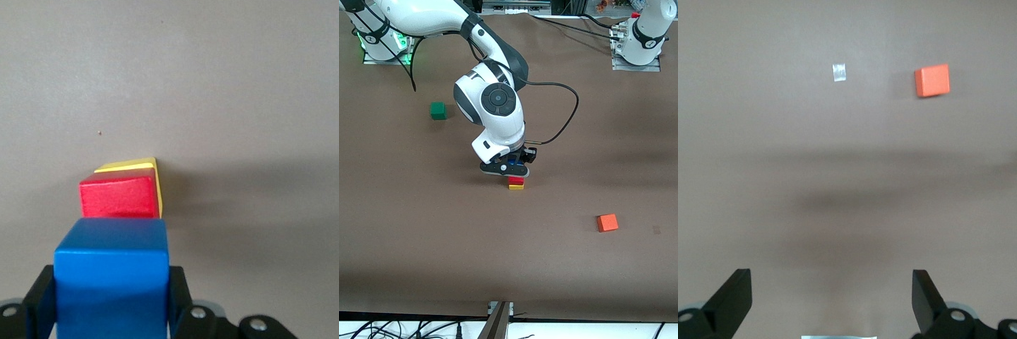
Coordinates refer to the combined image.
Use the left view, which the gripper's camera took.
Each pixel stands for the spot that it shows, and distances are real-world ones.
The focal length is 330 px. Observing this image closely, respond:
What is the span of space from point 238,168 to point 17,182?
0.704ft

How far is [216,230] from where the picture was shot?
31.9cm

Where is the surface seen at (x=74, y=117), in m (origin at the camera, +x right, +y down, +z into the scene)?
(-0.091, -0.049, 0.305)

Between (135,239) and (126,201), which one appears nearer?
(135,239)

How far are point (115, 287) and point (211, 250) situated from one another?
20.0cm

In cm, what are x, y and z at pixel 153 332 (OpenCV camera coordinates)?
(-0.7, 6.8, 13.8)

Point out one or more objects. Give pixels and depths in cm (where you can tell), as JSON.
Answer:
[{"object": "yellow block", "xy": [133, 167]}, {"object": "blue block", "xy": [111, 288], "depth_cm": 13.5}, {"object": "red block", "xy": [118, 197], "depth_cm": 21.5}]

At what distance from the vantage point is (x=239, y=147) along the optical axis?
0.309 metres

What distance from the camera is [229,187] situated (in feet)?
1.031

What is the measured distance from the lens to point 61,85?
0.988 feet

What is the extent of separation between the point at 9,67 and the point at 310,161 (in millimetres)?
295

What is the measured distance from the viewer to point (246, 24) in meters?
0.295

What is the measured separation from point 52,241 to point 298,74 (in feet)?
0.921

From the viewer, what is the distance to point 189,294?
0.131m

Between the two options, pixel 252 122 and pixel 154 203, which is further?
pixel 252 122

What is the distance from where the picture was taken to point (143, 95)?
303 millimetres

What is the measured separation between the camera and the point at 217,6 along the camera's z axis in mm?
293

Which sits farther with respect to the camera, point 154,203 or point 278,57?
point 278,57
